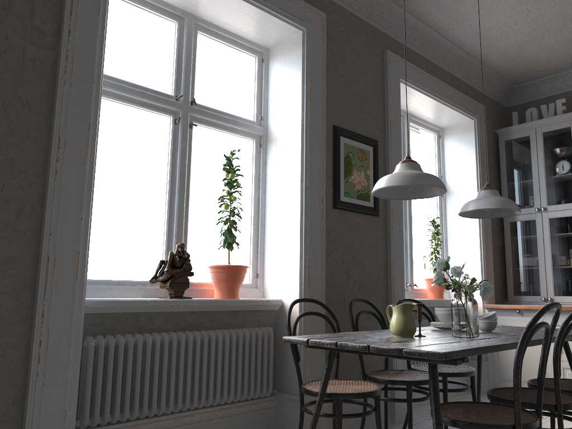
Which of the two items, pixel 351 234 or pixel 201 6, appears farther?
pixel 351 234

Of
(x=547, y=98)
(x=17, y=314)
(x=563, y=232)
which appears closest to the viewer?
(x=17, y=314)

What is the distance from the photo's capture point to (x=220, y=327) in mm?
2999

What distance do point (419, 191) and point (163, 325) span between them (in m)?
1.59

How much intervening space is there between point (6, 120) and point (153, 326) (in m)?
1.25

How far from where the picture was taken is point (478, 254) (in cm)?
500

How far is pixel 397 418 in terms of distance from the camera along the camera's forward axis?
3.68m

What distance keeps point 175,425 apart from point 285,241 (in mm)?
1300

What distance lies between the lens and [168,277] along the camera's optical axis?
110 inches

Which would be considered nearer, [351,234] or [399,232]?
[351,234]

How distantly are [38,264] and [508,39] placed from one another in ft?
14.2

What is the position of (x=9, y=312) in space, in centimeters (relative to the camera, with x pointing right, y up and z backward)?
(-123, -40, -204)

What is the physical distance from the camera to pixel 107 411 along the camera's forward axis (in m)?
2.38

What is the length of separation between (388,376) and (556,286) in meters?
2.65

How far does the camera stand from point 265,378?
306 cm

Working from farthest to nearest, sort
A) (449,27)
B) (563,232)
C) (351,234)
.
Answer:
1. (563,232)
2. (449,27)
3. (351,234)

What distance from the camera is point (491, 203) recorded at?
2993 millimetres

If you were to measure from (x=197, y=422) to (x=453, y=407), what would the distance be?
143cm

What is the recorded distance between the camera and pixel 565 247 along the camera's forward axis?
15.9 ft

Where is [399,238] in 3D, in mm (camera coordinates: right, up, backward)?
(739, -196, -3986)

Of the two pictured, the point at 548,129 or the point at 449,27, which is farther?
the point at 548,129

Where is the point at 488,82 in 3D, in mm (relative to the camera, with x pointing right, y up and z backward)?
(1994, 1454, -5447)

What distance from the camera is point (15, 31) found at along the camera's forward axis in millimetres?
2174
